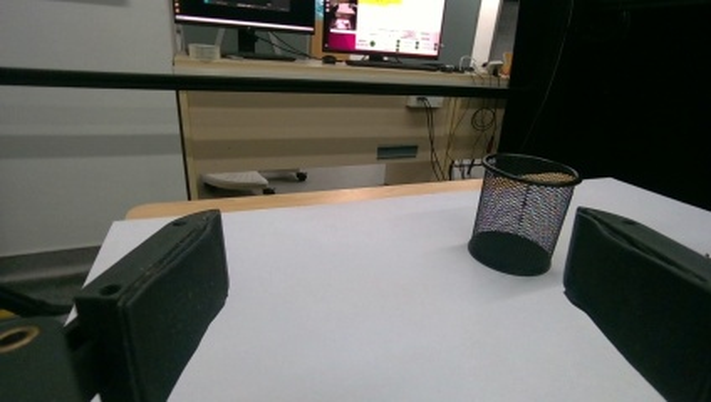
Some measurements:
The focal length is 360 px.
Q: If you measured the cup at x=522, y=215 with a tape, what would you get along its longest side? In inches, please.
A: ~4.9 in
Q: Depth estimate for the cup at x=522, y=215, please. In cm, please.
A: ~32.4 cm
